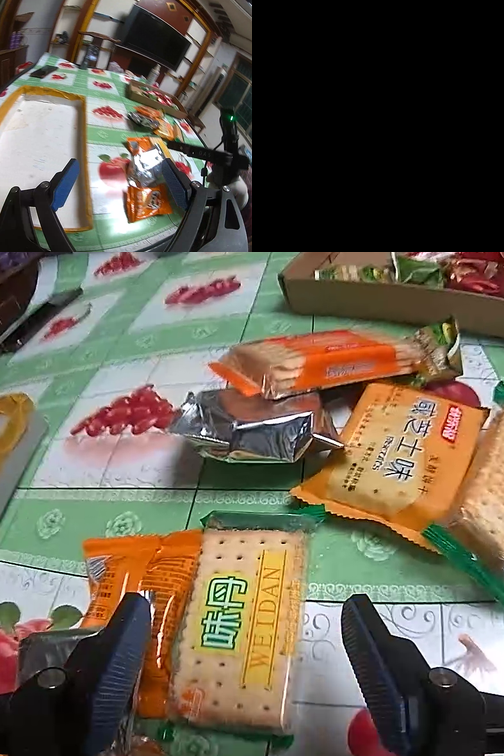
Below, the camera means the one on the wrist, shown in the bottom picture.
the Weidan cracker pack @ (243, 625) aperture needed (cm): 4.5
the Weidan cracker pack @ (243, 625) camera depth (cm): 14.4
